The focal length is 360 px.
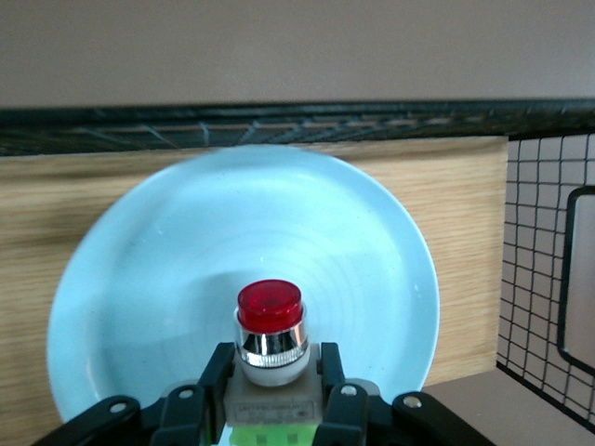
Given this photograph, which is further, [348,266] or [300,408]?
[348,266]

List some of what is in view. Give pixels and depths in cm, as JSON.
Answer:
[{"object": "plate", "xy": [186, 251], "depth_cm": 18.1}, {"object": "red button", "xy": [271, 327], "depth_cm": 13.1}]

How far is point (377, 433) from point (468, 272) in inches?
6.70

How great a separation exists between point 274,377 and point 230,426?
0.91 inches

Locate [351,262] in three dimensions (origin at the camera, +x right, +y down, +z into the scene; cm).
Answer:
(3.0, 2.0, 20.8)

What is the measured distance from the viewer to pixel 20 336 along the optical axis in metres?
0.178

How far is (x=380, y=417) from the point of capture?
110 millimetres

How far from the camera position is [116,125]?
0.404 feet

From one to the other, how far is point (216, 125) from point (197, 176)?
34mm

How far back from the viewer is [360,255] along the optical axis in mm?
208

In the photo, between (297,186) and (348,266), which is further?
(348,266)

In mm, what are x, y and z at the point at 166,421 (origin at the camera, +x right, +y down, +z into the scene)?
(-38, 55, 100)

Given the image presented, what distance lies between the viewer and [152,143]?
162 mm

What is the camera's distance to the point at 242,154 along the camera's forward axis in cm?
16.6

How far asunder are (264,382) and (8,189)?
147 millimetres

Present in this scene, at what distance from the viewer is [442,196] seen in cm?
23.1

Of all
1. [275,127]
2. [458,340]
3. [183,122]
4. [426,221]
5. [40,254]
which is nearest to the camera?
[183,122]

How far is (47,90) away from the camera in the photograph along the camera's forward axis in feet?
0.594
